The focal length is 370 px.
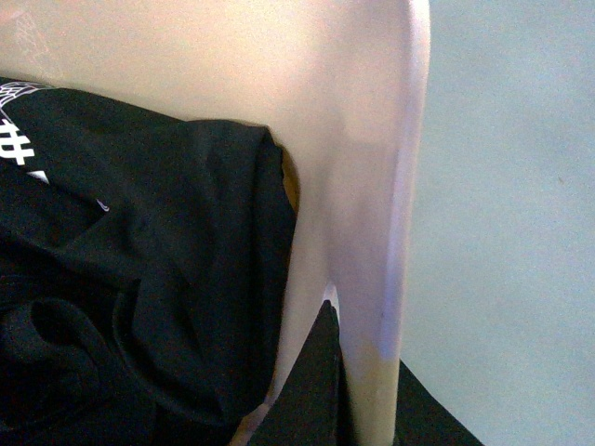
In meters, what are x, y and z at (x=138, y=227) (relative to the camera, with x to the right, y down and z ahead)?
(-0.084, 0.000, 0.196)

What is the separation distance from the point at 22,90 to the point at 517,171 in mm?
439

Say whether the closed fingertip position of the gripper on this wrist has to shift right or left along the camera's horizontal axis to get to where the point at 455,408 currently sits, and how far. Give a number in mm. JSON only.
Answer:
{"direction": "right", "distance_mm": 149}

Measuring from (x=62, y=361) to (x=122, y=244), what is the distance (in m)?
0.072

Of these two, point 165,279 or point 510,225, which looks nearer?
point 165,279

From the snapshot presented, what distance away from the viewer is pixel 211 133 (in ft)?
0.659

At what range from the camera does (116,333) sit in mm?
190

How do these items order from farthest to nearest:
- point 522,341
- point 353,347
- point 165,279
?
1. point 522,341
2. point 165,279
3. point 353,347

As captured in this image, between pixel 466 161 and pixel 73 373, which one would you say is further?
pixel 466 161

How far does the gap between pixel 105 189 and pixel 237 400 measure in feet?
0.431

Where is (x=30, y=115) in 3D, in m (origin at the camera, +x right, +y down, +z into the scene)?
(-0.149, -0.062, 0.204)

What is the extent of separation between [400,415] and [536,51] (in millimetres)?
493

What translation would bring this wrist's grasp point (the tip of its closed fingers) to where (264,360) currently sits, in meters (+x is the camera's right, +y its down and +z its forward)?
(-0.025, 0.044, 0.086)

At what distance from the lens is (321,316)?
86 millimetres

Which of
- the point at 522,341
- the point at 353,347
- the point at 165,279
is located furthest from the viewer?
the point at 522,341

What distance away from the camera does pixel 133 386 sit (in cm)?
19.7

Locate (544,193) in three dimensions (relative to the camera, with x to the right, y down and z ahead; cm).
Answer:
(26.9, -3.7, 40.0)

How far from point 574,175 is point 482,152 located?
0.109 meters

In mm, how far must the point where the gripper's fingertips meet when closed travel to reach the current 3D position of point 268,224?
101

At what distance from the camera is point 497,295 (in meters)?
0.383

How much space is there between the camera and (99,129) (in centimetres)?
20.4

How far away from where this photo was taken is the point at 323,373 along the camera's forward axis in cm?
6.9

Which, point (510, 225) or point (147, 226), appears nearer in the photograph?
point (147, 226)

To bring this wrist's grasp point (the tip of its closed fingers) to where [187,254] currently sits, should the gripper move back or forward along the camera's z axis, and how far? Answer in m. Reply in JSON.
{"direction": "forward", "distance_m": 0.085}

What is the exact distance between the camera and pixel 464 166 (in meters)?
0.393

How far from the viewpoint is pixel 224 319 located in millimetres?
183

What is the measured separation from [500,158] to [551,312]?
17.2 centimetres
